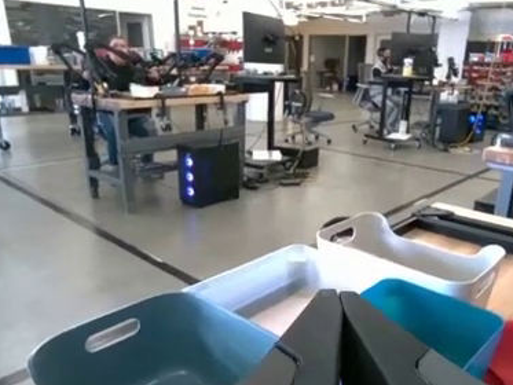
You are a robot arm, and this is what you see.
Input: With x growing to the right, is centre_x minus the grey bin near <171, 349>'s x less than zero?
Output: no
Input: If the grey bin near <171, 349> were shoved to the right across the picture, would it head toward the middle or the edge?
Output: the middle
